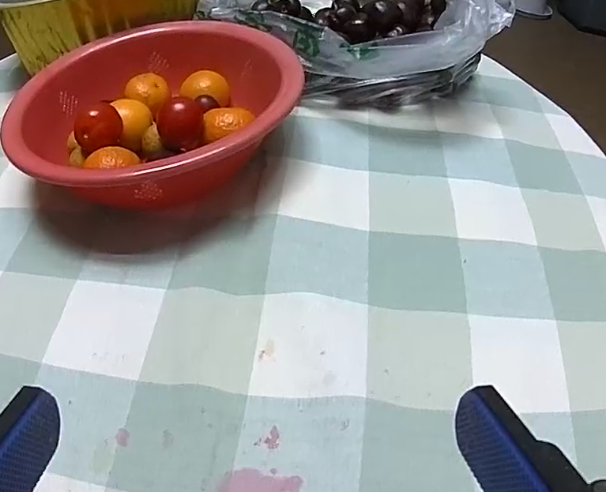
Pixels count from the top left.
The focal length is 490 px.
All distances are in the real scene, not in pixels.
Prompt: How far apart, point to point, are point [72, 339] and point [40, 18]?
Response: Roughly 26.9 centimeters in a straight line.

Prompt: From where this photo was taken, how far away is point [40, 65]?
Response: About 37.3 centimeters.

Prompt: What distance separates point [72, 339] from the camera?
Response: About 22.2 centimeters.

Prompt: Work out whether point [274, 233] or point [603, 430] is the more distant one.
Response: Point [274, 233] is deeper.

